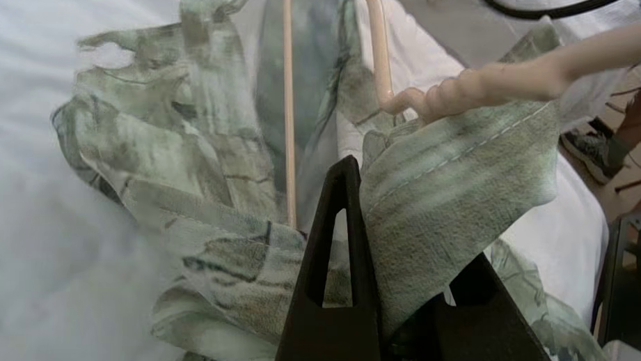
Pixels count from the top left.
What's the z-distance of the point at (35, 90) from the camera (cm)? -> 33.2 centimeters.
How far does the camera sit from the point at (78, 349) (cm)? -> That's 27.0 centimeters.
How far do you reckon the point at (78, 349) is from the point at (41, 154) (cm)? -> Somewhere around 13.4 centimeters.
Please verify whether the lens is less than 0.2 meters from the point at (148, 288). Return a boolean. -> false
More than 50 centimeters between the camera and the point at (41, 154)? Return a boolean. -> false
